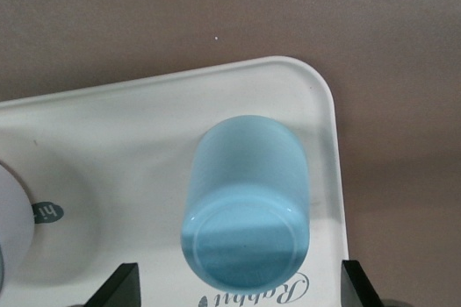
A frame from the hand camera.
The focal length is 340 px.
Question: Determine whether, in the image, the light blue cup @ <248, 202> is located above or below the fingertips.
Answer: The light blue cup @ <248, 202> appears above the fingertips in the image.

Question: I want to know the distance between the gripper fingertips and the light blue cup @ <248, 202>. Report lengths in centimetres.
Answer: I estimate 4.6 centimetres.

